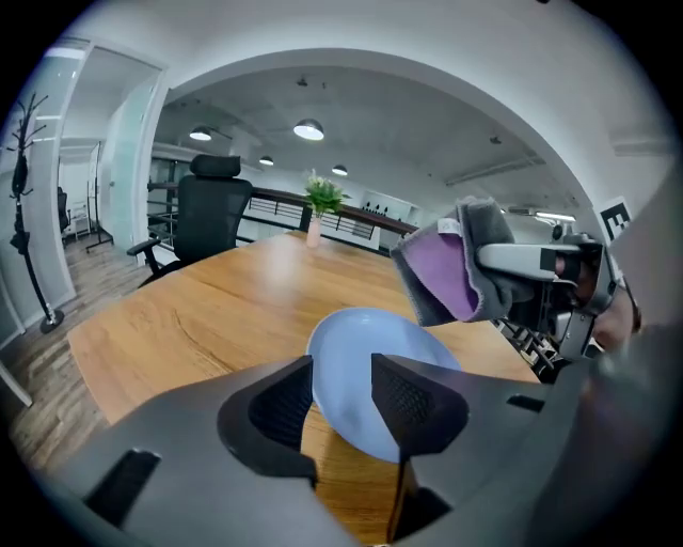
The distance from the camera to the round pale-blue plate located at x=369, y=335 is 27.5 cm.
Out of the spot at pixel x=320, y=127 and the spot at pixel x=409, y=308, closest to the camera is the spot at pixel x=409, y=308.
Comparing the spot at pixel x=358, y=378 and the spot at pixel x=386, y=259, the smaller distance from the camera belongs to the spot at pixel x=358, y=378.
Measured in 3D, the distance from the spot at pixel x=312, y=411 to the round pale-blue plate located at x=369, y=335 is 16.0 cm.
